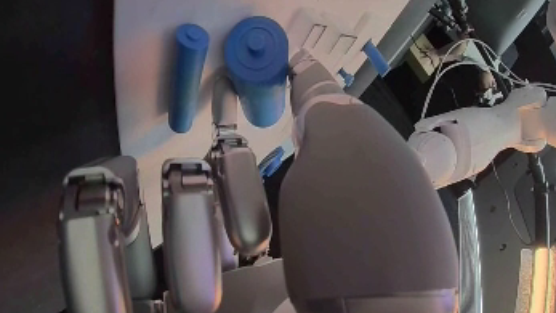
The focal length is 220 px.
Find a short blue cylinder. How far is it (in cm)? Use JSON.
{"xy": [191, 42], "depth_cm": 8.0}
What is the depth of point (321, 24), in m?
0.14
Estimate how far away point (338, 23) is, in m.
0.16
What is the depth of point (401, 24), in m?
0.38
